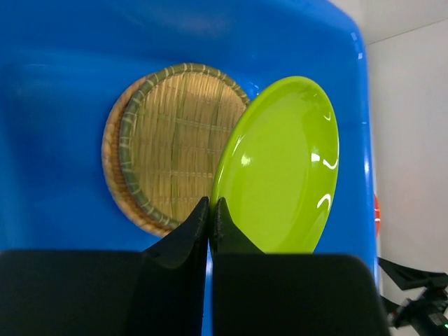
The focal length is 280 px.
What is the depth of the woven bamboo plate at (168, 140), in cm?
28.0
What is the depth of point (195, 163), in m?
0.30
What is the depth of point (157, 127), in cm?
27.0
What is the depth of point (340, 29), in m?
0.28
